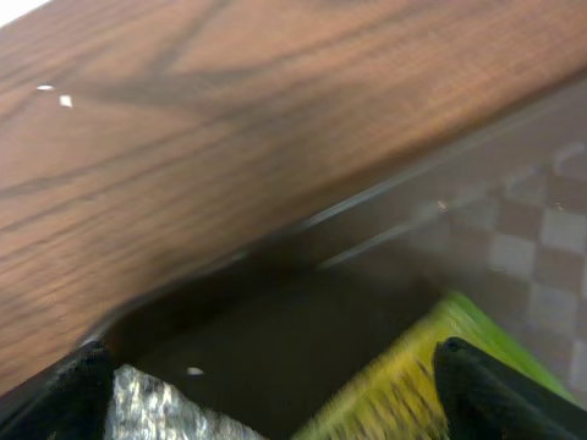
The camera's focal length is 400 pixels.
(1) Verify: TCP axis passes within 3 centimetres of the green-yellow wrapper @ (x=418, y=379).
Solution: no
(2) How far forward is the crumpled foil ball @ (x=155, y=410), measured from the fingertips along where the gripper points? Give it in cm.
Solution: Looks like 1.5 centimetres.
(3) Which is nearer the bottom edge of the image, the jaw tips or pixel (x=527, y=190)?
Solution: The jaw tips are nearer the bottom of the image than pixel (x=527, y=190).
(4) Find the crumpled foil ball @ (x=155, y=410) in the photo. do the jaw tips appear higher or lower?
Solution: The jaw tips are higher in the photo.
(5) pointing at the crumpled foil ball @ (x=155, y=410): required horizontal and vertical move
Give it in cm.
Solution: 3.7 centimetres left and 3.7 centimetres down, roughly.
